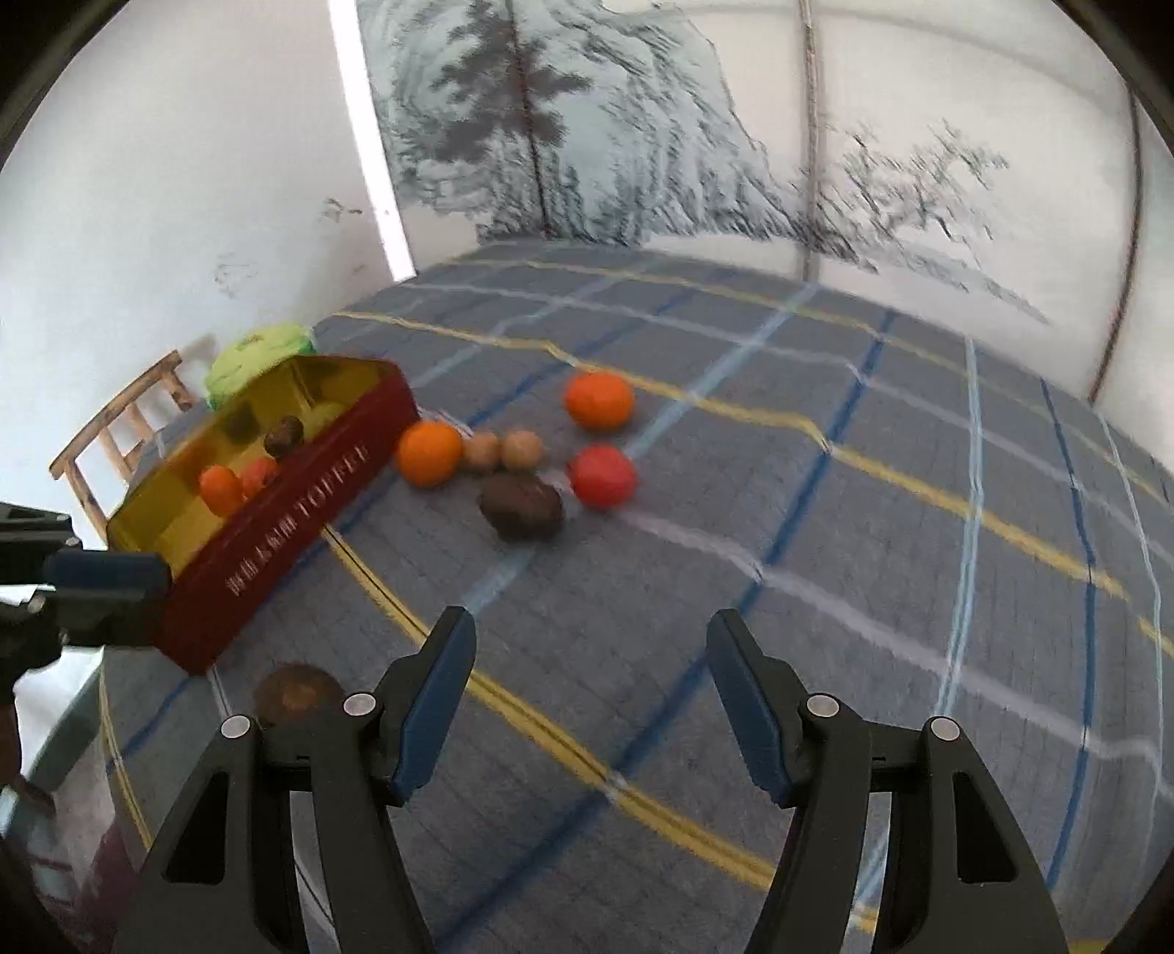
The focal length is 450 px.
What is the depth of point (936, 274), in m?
0.419
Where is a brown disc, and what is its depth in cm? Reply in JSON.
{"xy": [291, 690], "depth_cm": 13.5}
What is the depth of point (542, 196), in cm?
72.4
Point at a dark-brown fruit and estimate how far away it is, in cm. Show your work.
Pixel: (523, 508)
Opposite edges: (479, 507), (562, 507)
Size in the image = 562 - 479 = 83 px
Actual size ≈ 3.8 cm
Depth = focal length · actual size / size in the image = 450 · 3.8 / 83 = 20.6 cm
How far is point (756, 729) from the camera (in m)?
0.076
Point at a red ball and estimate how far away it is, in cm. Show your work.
Pixel: (601, 475)
Opposite edges: (584, 450), (620, 504)
Size in the image = √((620 - 584)² + (504 - 450)²) = 65 px
Actual size ≈ 3.2 cm
Depth = focal length · actual size / size in the image = 450 · 3.2 / 65 = 22.2 cm
